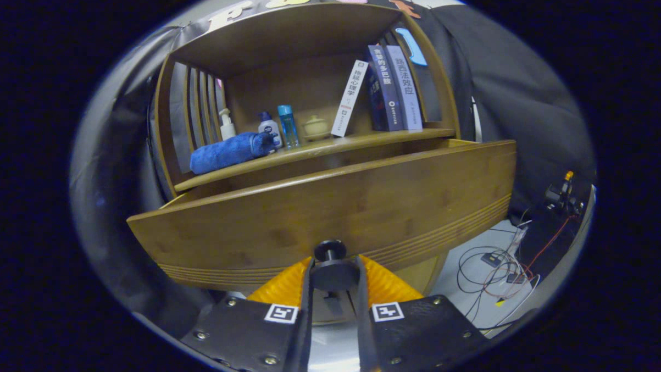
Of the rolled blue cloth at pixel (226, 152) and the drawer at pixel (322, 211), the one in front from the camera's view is the drawer.
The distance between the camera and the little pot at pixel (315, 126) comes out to 45.9 centimetres.
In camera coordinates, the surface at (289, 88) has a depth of 50.6 centimetres.
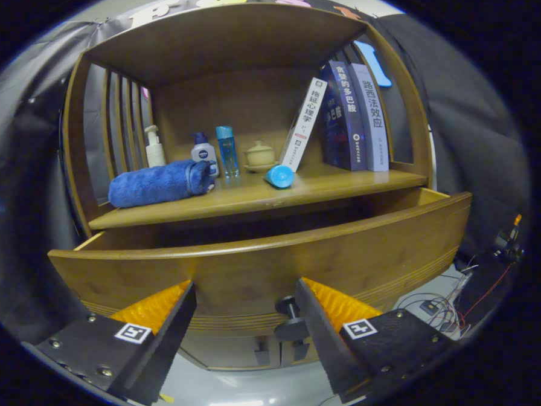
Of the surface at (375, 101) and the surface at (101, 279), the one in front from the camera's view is the surface at (101, 279).
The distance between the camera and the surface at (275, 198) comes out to 22.6 centimetres.
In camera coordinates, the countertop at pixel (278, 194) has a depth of 23.9 centimetres.
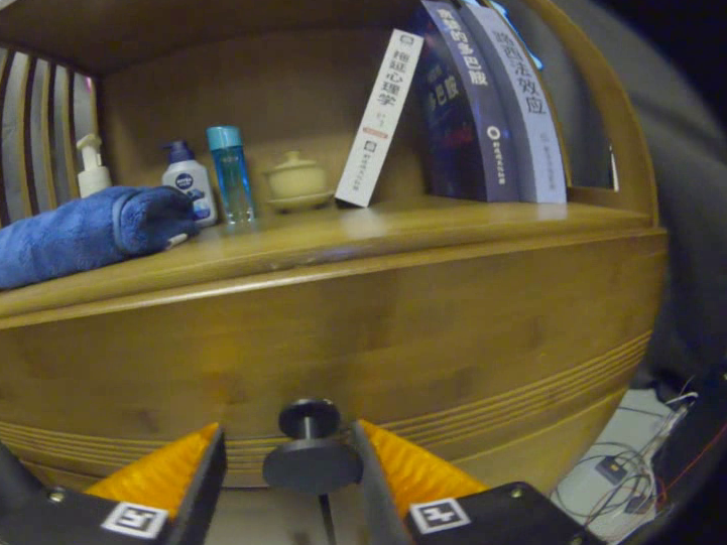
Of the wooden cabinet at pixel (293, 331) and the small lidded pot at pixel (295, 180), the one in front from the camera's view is the wooden cabinet.
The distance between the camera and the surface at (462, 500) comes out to 6.7 centimetres.
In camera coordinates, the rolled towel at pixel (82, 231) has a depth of 15.2 centimetres.
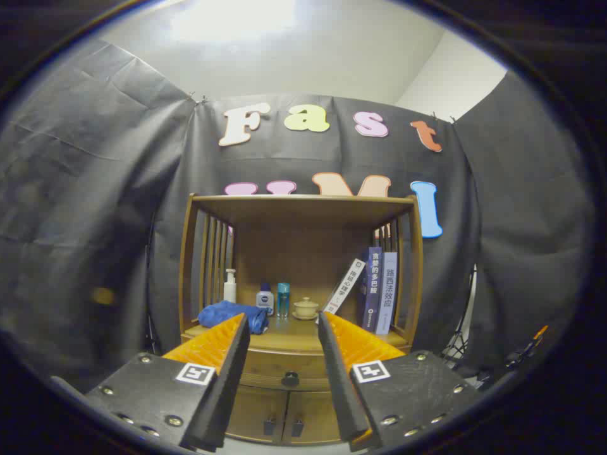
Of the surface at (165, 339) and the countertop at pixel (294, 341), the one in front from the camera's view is the countertop at pixel (294, 341).
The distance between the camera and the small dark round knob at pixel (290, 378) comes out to 31.1 centimetres.
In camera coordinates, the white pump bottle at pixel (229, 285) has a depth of 62.6 centimetres.
